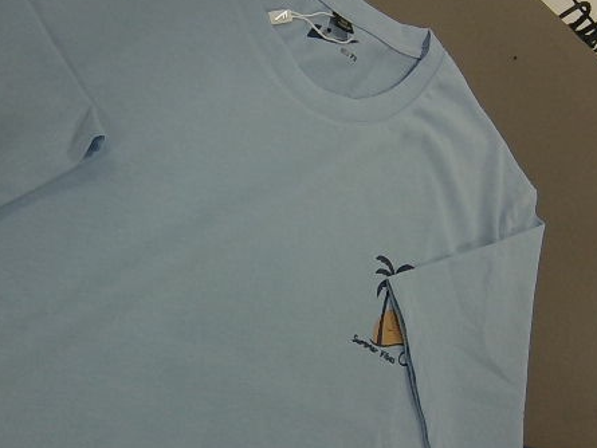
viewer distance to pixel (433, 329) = 44.5 centimeters
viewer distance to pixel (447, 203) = 47.6 centimeters
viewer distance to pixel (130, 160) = 31.5 centimeters
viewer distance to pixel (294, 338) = 36.7 centimeters
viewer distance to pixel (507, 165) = 53.2 centimeters
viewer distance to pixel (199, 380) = 32.4 centimeters
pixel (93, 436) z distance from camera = 28.5 centimeters
